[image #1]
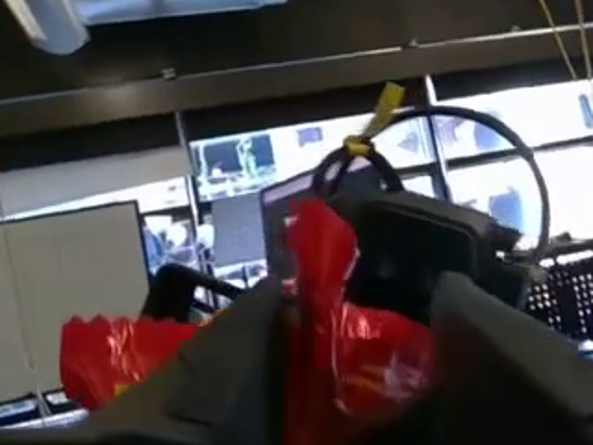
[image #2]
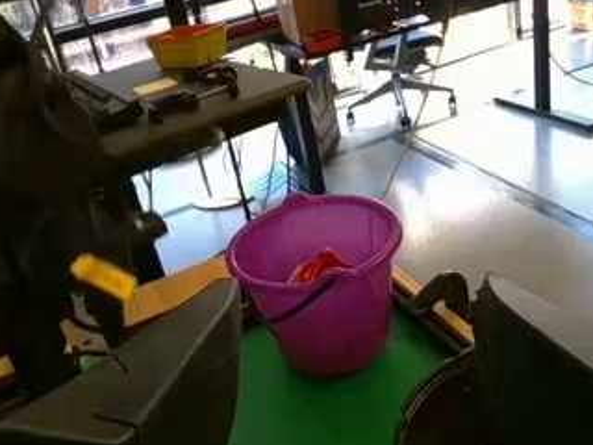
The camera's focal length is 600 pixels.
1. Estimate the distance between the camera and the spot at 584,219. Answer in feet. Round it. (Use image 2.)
8 ft
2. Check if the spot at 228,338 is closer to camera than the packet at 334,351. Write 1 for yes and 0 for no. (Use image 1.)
1
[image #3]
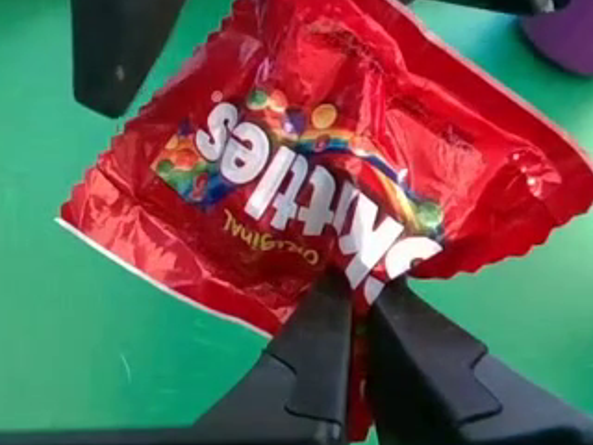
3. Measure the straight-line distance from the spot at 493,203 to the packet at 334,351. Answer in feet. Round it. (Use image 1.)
13 ft
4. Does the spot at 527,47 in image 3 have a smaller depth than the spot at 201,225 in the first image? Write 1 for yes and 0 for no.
1
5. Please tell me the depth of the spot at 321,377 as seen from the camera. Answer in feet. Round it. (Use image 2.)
2 ft
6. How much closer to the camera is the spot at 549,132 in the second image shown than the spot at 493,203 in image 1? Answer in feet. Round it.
3 ft
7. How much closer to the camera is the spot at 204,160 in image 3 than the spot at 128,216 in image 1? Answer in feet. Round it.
10 ft
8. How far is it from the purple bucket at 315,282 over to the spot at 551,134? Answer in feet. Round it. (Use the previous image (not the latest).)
9 ft
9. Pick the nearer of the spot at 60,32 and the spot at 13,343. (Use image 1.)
The spot at 60,32
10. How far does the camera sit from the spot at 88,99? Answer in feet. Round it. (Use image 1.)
11 ft
